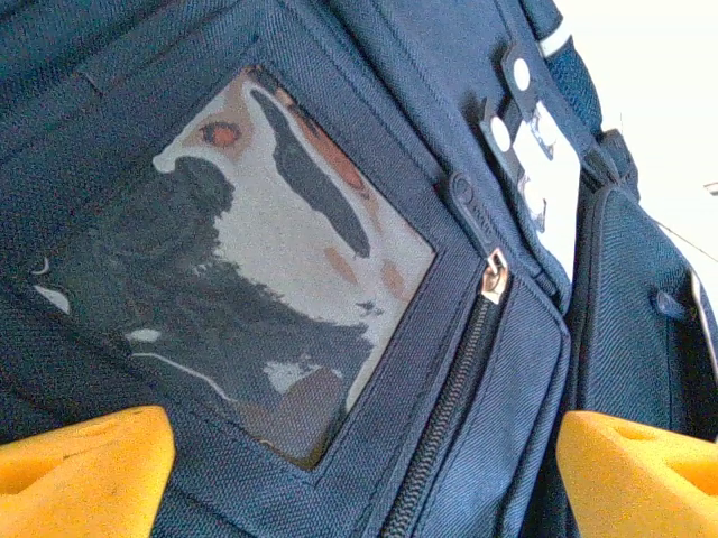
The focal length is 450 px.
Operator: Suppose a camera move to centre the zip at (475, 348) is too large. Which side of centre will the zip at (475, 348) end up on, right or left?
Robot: Left
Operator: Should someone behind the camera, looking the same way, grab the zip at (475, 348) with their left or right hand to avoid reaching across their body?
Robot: Right
